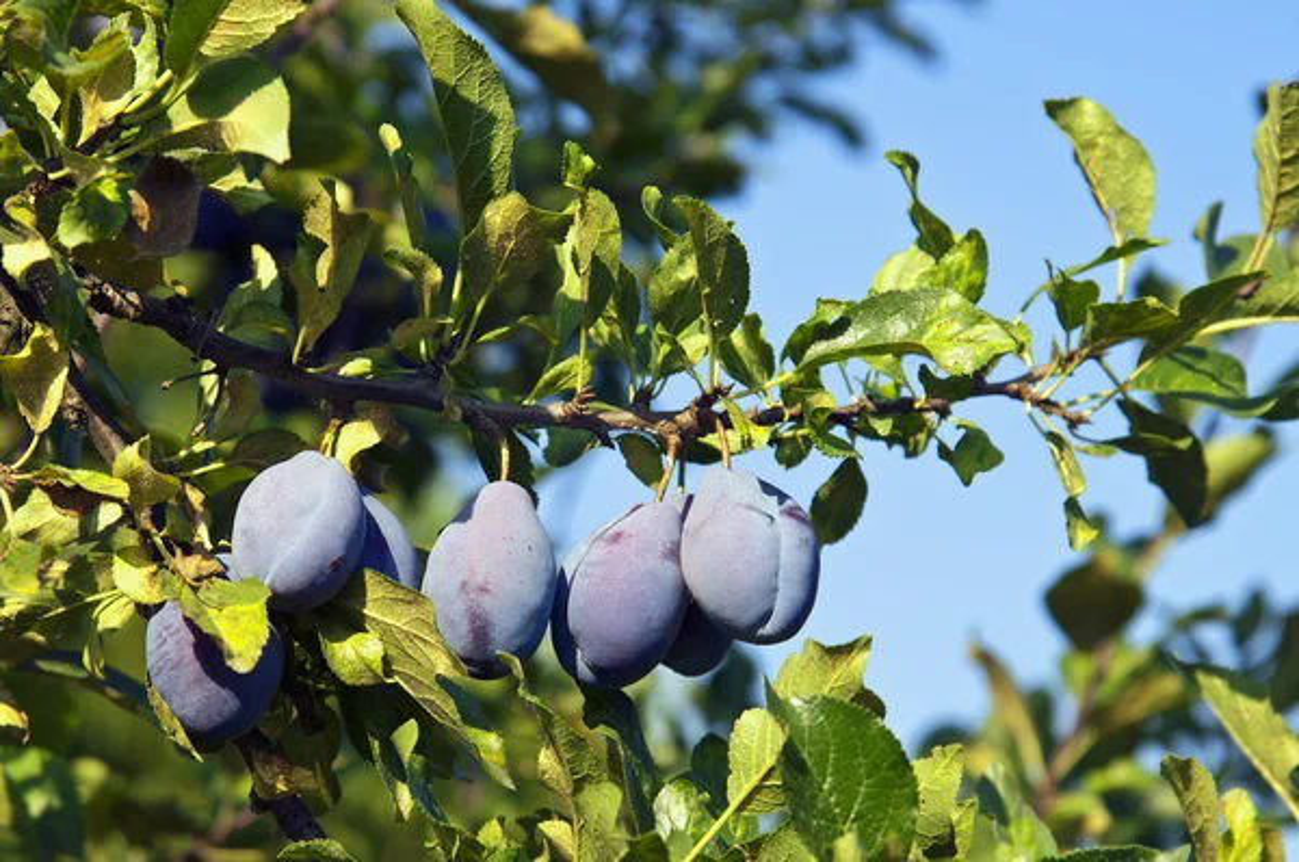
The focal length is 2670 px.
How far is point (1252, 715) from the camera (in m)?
0.795
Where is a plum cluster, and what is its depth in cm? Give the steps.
Position in the image: (505, 583)
Edge pixels: (154, 616), (817, 564)
Size in the image = sqrt((817 - 154)**2 + (616 - 564)**2) = 665 px
Physical size ~ 15.6 cm
Distance from the camera = focal length * physical size / size in the image = 2670 * 15.6 / 665 = 62.6 cm
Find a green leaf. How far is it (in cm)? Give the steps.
Position in the image: (903, 332)
Edge pixels: (791, 334), (1007, 332)
Size in the image = sqrt((1007 - 791)**2 + (334 - 332)**2) = 216 px
Physical size ~ 5.3 cm
Distance from the camera = focal length * physical size / size in the image = 2670 * 5.3 / 216 = 65.5 cm
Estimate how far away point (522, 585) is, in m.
0.619
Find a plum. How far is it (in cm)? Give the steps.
Position in the image: (492, 579)
Edge pixels: (483, 678), (501, 481)
Size in the image = sqrt((501 - 483)**2 + (678 - 481)**2) = 198 px
Physical size ~ 4.6 cm
Distance from the camera = focal length * physical size / size in the image = 2670 * 4.6 / 198 = 62.0 cm
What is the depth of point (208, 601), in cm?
59.3
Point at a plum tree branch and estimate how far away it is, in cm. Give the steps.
Position in the image: (507, 414)
Edge pixels: (92, 302), (1079, 423)
Size in the image = sqrt((1079 - 92)**2 + (423 - 302)**2) = 994 px
Physical size ~ 24.3 cm
Distance from the camera = focal length * physical size / size in the image = 2670 * 24.3 / 994 = 65.3 cm
